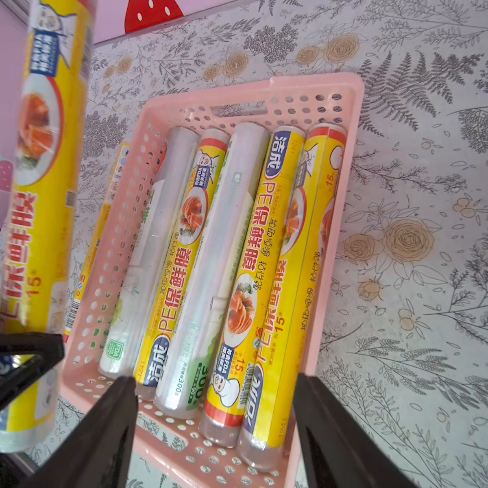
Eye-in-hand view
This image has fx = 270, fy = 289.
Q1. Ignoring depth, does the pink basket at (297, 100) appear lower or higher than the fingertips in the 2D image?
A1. Higher.

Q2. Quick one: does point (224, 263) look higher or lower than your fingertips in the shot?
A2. Higher.

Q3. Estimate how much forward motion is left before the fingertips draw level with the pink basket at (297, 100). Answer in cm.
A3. 23.2 centimetres.

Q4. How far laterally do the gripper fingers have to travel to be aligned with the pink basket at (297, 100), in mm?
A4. 80 millimetres right.

